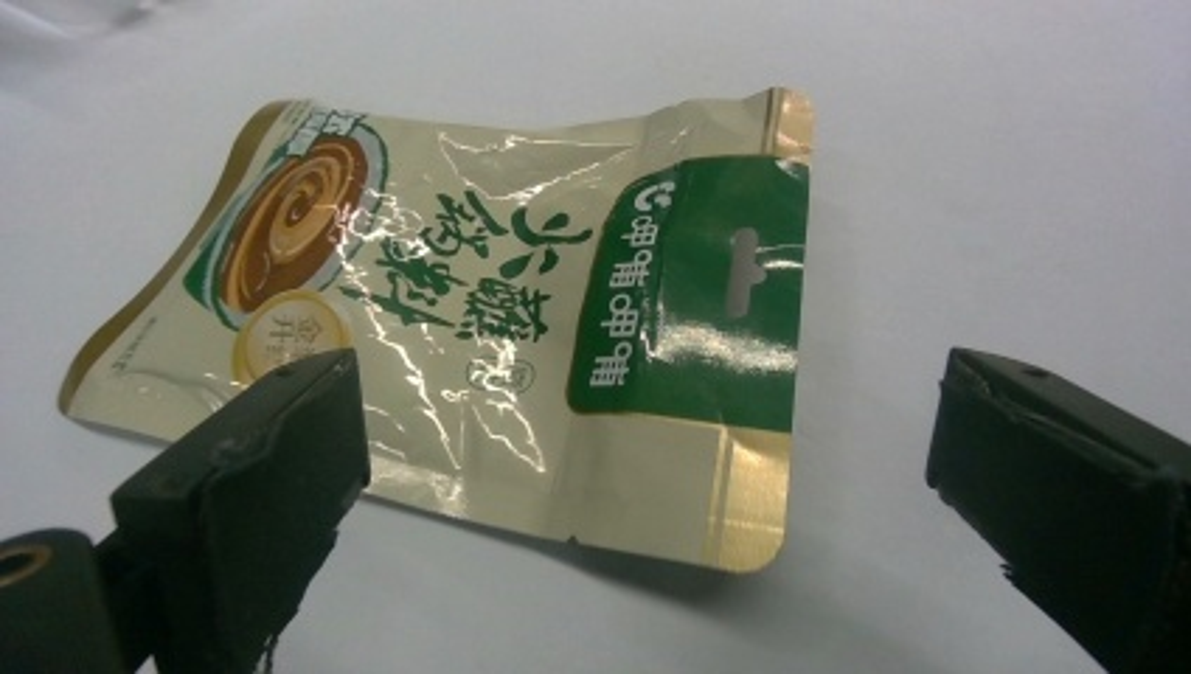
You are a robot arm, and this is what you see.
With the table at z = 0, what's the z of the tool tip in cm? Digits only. 4.3
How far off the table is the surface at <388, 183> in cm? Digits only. 2.0
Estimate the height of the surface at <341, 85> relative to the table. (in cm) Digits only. 0.0
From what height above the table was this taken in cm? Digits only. 14.2
